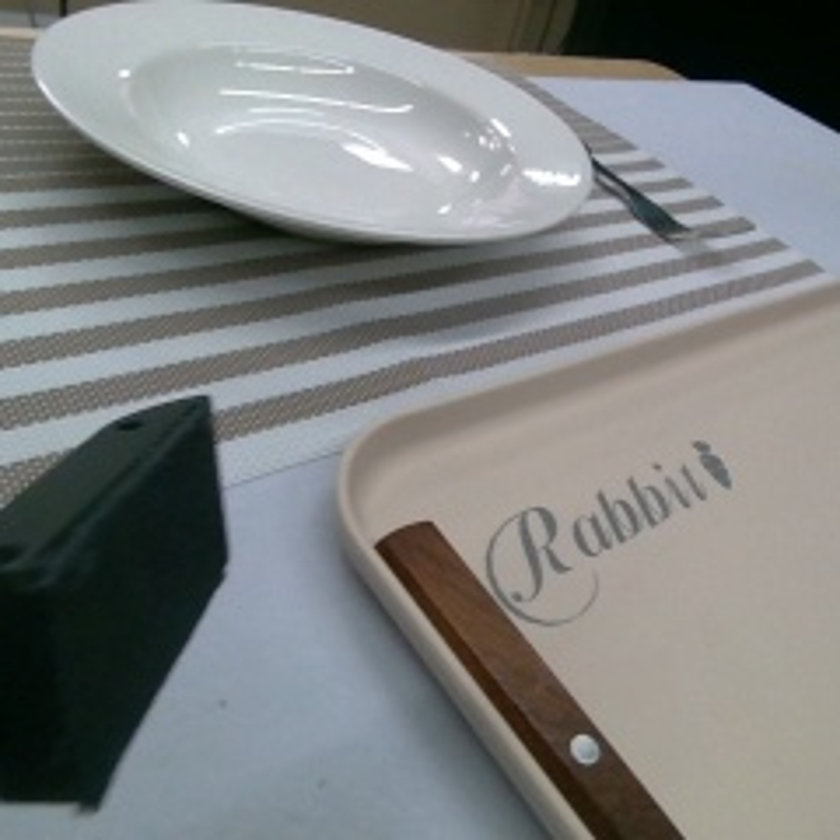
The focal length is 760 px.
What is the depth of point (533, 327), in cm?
27.8
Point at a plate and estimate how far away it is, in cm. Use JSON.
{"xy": [292, 113], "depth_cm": 34.4}
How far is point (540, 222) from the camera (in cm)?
26.6
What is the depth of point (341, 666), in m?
0.16
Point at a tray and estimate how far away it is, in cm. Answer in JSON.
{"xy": [806, 715], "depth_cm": 17.9}
